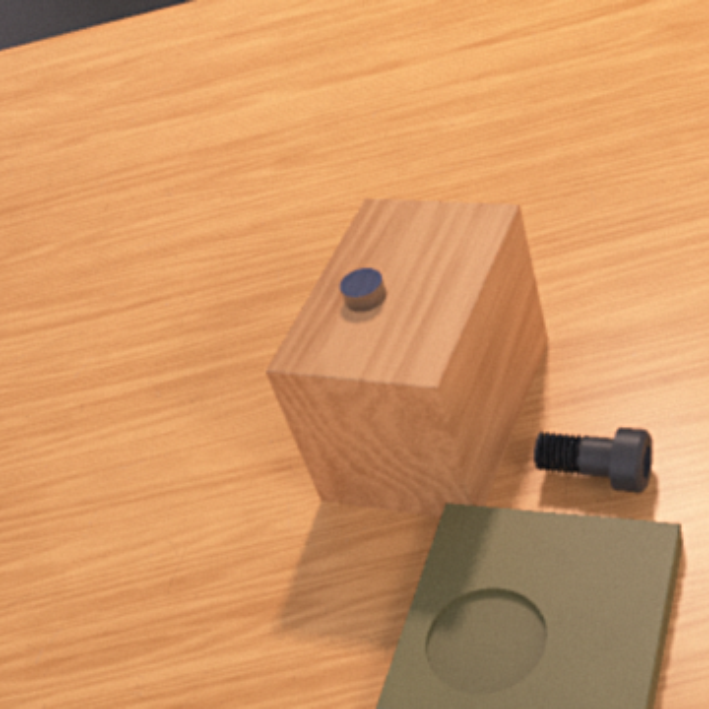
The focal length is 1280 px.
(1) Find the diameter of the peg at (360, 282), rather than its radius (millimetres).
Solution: 17 millimetres.
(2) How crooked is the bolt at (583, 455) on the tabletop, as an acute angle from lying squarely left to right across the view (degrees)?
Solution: 21°.
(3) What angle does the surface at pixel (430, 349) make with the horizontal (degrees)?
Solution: 0°.
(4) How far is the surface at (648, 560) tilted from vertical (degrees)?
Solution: 90°.
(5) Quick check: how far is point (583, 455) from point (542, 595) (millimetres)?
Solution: 62 millimetres.
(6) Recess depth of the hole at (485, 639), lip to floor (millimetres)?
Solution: 3 millimetres.
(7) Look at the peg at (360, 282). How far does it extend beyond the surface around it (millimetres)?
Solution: 8 millimetres.
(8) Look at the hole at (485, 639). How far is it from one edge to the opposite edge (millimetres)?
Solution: 43 millimetres.
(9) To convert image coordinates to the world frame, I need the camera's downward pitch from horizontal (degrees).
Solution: 41°.
